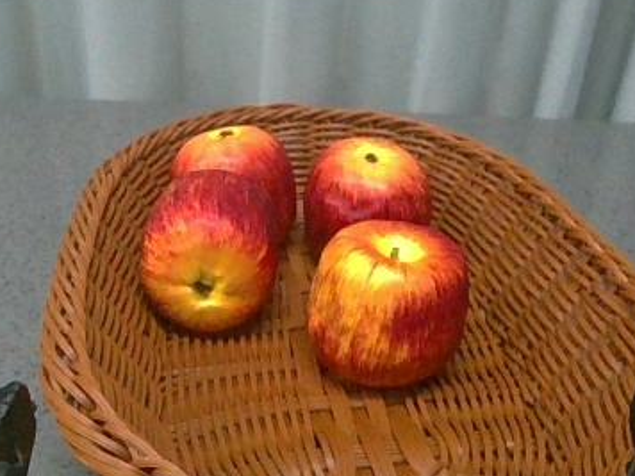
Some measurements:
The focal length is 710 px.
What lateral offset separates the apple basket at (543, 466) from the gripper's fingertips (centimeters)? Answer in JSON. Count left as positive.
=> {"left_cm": -10}
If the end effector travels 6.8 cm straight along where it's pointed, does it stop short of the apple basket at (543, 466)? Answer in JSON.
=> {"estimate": true}
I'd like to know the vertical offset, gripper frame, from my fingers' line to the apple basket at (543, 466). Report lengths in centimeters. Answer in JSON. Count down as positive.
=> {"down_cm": 14}
